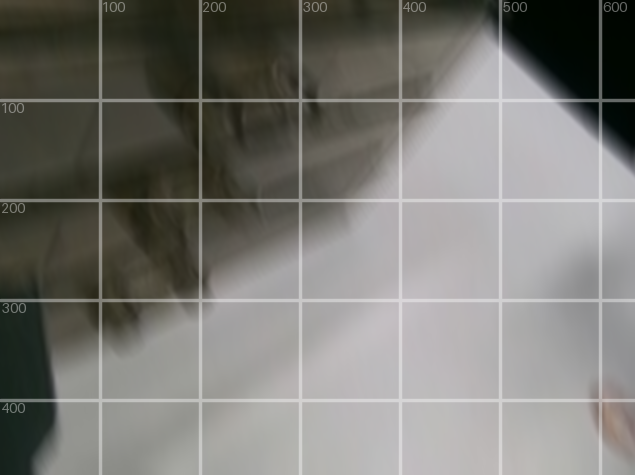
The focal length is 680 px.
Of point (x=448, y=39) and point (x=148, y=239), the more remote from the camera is point (x=448, y=39).
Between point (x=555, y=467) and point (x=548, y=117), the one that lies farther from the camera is point (x=548, y=117).
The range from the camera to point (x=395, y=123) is 23.6cm.
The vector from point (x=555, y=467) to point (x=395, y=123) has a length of 14.1cm.
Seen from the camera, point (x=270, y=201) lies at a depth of 20.8cm.
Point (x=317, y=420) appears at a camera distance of 21.2cm.
